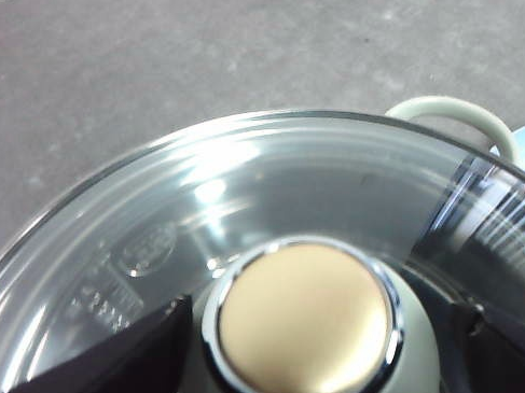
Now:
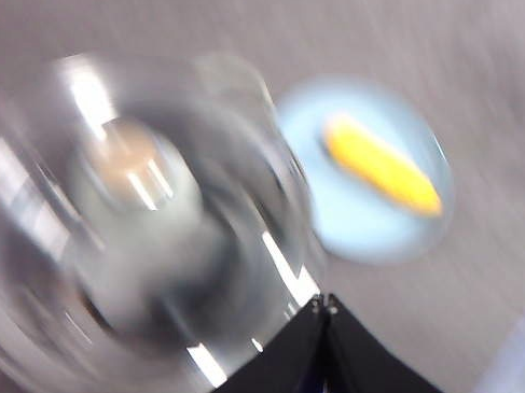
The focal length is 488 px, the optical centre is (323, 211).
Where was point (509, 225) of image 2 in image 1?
out of view
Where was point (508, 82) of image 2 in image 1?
out of view
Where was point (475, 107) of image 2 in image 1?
out of view
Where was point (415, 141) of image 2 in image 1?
out of view
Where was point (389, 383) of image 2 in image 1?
on the gripper
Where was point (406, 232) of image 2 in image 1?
out of view
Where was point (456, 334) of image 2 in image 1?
out of view
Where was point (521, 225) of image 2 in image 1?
out of view
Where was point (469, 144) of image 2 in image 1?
out of view
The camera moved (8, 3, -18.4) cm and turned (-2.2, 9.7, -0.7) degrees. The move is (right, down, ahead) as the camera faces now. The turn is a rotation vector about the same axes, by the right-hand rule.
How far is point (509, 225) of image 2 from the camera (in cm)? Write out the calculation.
In image 1: out of view, so can't triangulate
Estimated depth: about 55.3 cm
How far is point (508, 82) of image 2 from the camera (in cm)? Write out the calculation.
In image 1: out of view, so can't triangulate
Estimated depth: about 66.2 cm
